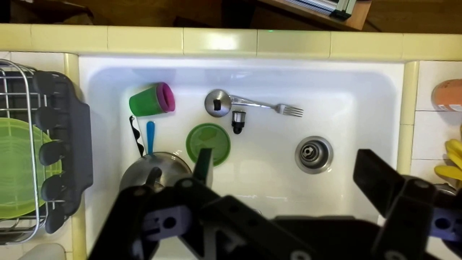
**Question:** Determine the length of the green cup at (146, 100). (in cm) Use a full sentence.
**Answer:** The length of the green cup at (146, 100) is about 12 cm.

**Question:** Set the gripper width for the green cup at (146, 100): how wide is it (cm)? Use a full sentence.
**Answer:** The breadth of the green cup at (146, 100) is about 7 cm.

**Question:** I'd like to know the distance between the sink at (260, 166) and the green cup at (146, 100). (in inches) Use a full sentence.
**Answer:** distance from the sink at (260, 166) to the green cup at (146, 100) is roughly 14 in

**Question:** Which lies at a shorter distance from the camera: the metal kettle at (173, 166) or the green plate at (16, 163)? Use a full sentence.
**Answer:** Comparing the metal kettle at (173, 166) with the green plate at (16, 163), the nearer to the camera is the green plate.

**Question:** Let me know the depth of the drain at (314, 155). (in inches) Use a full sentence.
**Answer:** Along the camera's viewing axis, the drain at (314, 155) is 30 in out.

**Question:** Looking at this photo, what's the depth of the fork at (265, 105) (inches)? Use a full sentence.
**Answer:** The fork at (265, 105) lies at roughly 29 in from the camera.

